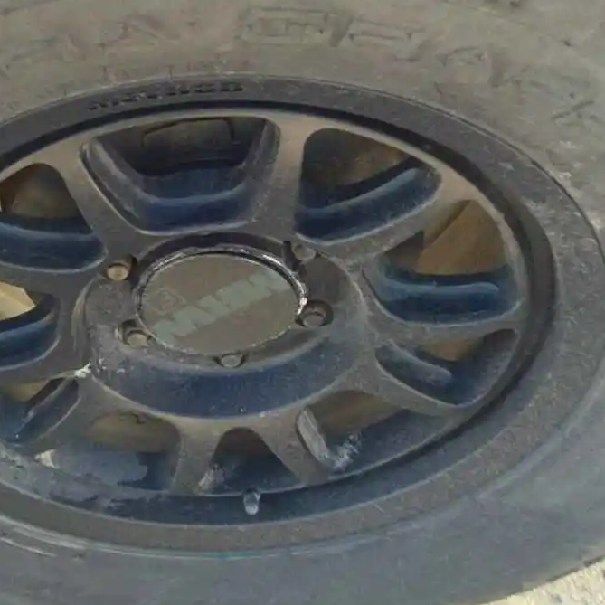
Question: Find the depth of the wheel rim lip located at x=187, y=509. (Unit: centimetres)
Answer: 129.6 cm

Question: From the image, estimate how long the wheel center cap really is. (Unit: centimetres)
Answer: 10.3 cm

